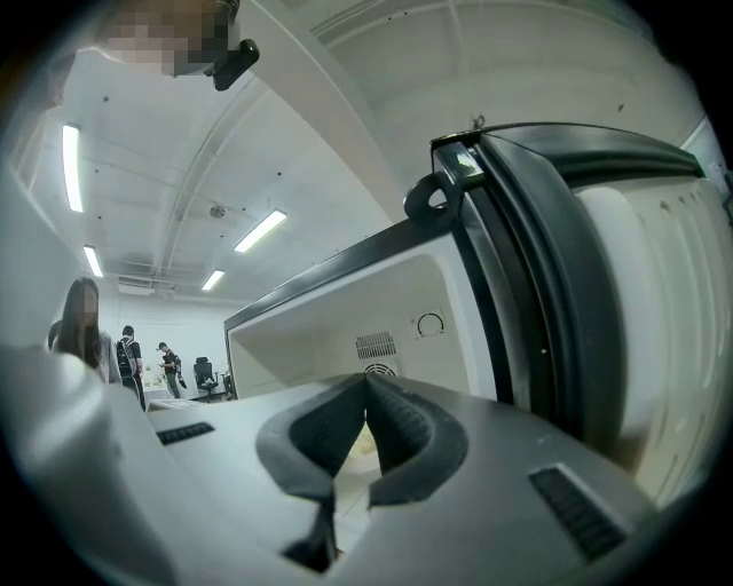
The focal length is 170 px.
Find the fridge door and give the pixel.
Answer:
(549, 262)

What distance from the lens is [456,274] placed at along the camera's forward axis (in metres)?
0.091

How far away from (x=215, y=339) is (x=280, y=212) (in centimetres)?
418.3

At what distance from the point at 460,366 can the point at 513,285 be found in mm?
268

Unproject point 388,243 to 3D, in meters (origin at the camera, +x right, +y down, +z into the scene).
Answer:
(0.014, -0.032, 0.112)

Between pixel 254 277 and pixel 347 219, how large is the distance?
3.511 m

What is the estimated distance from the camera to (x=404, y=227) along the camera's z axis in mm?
106

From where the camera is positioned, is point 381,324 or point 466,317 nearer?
point 466,317

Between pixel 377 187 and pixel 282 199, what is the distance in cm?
235.6

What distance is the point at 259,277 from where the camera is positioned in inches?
195.99

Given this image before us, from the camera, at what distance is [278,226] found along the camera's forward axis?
10.882 ft

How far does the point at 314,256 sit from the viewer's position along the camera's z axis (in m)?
4.896

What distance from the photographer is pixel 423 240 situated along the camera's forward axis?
0.101 m

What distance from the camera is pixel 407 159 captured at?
241.9cm

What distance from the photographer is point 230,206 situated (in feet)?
7.866

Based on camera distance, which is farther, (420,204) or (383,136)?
(383,136)

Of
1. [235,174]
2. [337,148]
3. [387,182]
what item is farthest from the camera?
[235,174]

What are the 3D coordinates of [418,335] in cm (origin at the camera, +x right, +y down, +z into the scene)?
(9.1, 8.1, 29.5)
